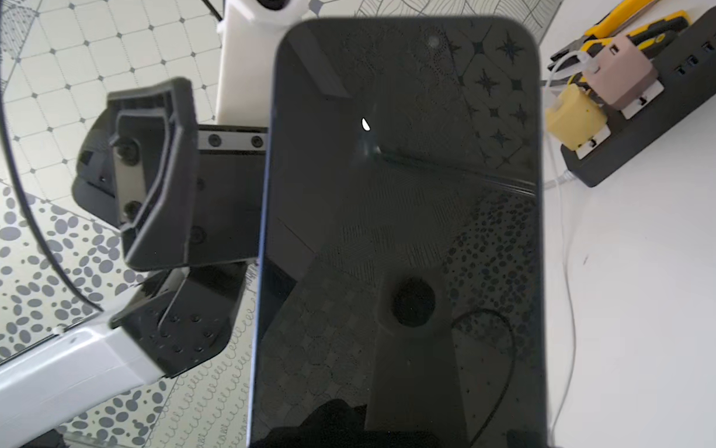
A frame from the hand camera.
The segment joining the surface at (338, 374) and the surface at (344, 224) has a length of 32 mm.
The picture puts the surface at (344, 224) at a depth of 91 mm.
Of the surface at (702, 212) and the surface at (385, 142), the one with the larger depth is the surface at (702, 212).
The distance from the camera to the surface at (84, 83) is 589 mm.
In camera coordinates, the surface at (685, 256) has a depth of 277 mm.
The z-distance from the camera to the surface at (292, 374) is 88 mm.
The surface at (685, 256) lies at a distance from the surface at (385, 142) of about 308 mm.
